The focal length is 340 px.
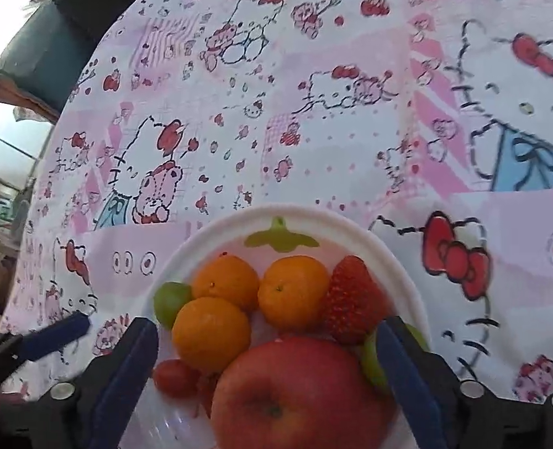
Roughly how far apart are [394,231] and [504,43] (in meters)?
0.162

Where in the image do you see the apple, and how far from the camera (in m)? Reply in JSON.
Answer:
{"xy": [303, 412], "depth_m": 0.121}

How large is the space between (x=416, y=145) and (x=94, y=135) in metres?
0.353

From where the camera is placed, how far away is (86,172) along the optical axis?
334mm

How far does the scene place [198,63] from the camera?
34.0cm

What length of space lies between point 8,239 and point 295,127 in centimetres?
163.4

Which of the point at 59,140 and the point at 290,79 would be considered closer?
the point at 290,79

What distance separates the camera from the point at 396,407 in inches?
5.69

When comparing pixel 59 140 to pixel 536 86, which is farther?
pixel 59 140

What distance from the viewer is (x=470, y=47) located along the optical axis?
0.185 m

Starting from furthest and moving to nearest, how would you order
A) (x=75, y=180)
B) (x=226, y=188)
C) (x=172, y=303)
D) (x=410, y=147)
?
(x=75, y=180) → (x=226, y=188) → (x=172, y=303) → (x=410, y=147)

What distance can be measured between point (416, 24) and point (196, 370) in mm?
302

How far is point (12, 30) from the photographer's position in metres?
1.750

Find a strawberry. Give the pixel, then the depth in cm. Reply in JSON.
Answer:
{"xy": [352, 301], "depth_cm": 15.4}

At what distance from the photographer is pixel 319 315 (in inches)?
6.81

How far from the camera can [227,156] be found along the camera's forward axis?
0.265m

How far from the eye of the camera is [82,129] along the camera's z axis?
0.371 m

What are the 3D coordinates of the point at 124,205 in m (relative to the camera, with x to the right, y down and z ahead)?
(-0.136, -0.018, 0.284)

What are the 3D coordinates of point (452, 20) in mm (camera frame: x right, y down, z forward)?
(135, -156, 200)
